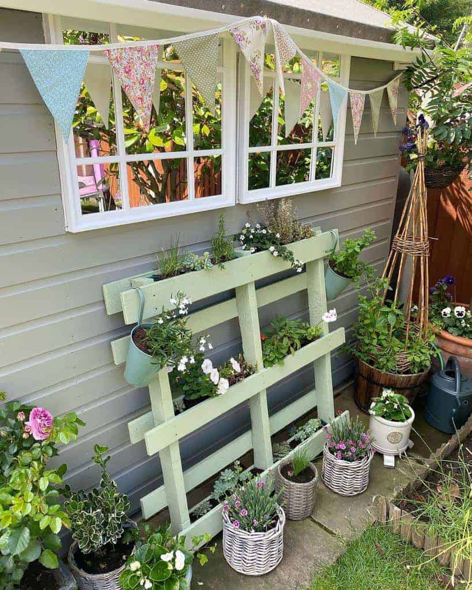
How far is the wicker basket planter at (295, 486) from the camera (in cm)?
259.4
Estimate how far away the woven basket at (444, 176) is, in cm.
365.0
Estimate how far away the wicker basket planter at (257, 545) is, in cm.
227.9
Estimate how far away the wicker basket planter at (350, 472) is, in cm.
278.9
